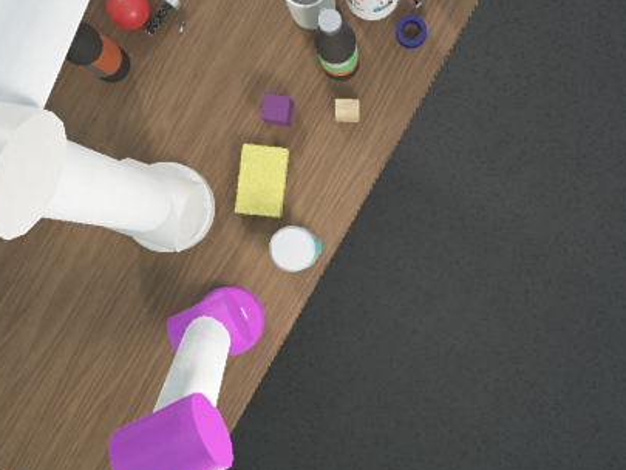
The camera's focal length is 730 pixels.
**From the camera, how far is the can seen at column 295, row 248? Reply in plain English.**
Relative to the camera, the can seen at column 295, row 248 sits at a depth of 106.8 cm.

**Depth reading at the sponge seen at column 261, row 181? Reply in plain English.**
The distance between the lens and the sponge seen at column 261, row 181 is 116.8 cm.

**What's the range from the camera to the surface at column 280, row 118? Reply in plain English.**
Measured from the camera, the surface at column 280, row 118 is 114.7 cm away.

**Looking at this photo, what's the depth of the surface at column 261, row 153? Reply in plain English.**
Measured from the camera, the surface at column 261, row 153 is 116.8 cm away.

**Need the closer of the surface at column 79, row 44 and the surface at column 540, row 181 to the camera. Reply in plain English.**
Of the surface at column 79, row 44 and the surface at column 540, row 181, the shallower in depth is the surface at column 79, row 44.

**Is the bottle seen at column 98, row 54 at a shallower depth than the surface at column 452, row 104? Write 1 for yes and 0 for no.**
1

